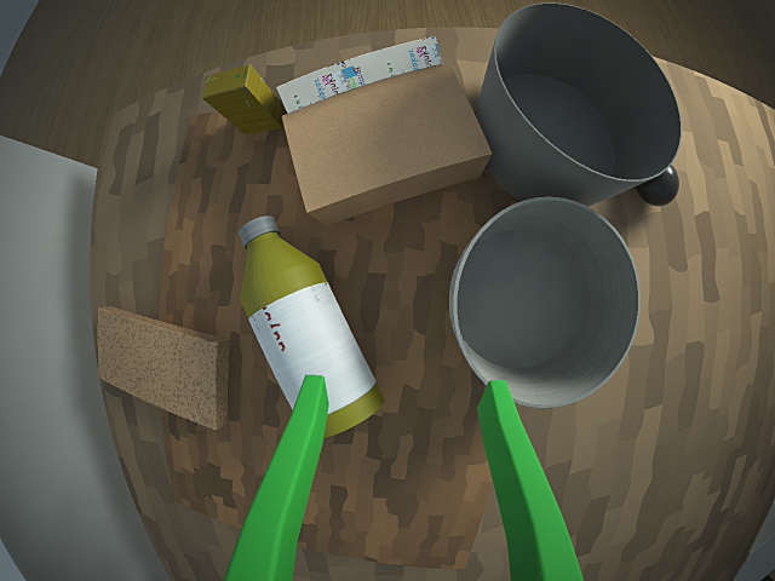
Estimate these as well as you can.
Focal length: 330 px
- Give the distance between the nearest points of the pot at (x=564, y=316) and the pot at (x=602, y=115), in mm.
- 12 millimetres.
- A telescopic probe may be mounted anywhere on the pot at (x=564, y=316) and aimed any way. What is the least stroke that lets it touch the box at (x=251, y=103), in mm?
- 193 millimetres.
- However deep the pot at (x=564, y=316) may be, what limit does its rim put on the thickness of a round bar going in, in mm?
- 122 millimetres.
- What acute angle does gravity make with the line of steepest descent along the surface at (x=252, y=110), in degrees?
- 0 deg.
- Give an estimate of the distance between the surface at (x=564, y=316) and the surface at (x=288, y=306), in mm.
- 212 millimetres.
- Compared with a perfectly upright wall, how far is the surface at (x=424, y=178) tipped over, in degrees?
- 1 deg.
